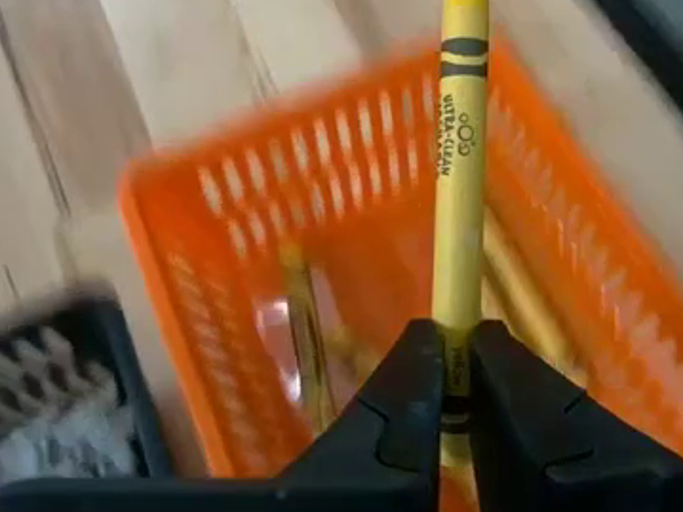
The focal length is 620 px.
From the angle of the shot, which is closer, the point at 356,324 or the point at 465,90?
the point at 465,90

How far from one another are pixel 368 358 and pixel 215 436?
0.216 ft

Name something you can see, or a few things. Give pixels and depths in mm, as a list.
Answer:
- yellow crayon (455, 128): 99 mm
- orange basket (352, 185): 200 mm

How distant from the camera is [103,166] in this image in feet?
0.778

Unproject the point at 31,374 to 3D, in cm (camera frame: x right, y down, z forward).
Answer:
(-8.1, 3.1, 16.8)

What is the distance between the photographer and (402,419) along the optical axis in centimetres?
6.9

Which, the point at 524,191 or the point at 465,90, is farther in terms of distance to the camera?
the point at 524,191

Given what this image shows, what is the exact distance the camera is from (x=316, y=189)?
195mm

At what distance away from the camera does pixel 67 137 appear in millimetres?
244

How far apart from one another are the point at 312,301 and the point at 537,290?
0.071 meters

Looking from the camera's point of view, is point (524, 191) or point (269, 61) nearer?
point (524, 191)

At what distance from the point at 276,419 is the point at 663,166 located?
0.159 meters

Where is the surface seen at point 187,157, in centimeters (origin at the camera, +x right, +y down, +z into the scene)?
(-4.1, -2.6, 16.7)

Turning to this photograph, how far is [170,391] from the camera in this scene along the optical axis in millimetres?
200

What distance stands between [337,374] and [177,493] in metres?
0.159

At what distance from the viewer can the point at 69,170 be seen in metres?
0.238

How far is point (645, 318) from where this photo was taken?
147mm

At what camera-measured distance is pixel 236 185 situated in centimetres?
18.0
